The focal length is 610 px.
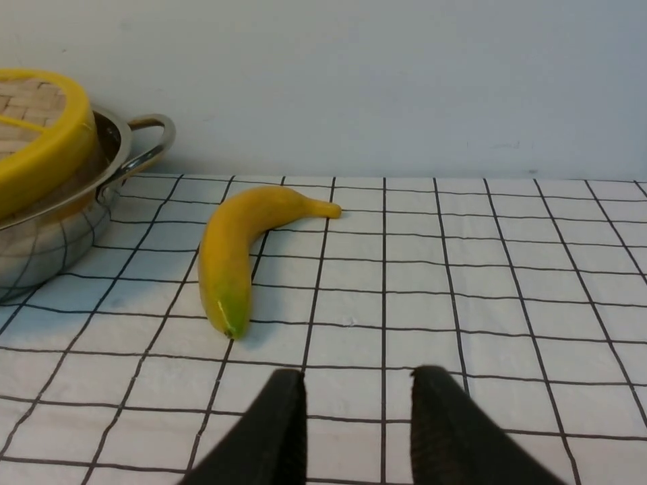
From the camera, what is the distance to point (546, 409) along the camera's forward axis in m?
0.342

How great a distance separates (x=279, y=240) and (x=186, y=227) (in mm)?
81

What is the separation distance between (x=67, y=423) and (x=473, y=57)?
0.430 metres

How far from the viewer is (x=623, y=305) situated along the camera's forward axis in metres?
0.427

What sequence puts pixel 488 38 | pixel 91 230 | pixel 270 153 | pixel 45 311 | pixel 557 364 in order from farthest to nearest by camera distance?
pixel 270 153, pixel 488 38, pixel 91 230, pixel 45 311, pixel 557 364

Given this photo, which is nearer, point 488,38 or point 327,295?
point 327,295

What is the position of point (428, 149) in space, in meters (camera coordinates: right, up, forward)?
(0.102, 0.091, 0.593)

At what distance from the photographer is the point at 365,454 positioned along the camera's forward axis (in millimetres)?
314

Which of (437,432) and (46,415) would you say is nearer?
(437,432)

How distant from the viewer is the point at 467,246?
491mm

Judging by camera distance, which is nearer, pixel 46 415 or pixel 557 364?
pixel 46 415

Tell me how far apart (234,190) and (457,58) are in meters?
0.233

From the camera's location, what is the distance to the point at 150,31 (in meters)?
0.544

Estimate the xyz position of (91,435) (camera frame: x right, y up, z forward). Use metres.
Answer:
(-0.121, -0.101, 0.323)

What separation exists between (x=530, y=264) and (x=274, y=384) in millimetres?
403

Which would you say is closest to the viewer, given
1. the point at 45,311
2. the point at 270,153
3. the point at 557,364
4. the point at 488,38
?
the point at 557,364

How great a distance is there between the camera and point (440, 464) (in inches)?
3.65

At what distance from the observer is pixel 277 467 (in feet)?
0.265

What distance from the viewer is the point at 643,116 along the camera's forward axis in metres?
0.565

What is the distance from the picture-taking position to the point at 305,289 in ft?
1.433

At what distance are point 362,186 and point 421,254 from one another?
0.418 feet

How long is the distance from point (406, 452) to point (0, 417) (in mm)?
217

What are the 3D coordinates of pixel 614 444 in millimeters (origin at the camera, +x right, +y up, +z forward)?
(155, -108, 321)
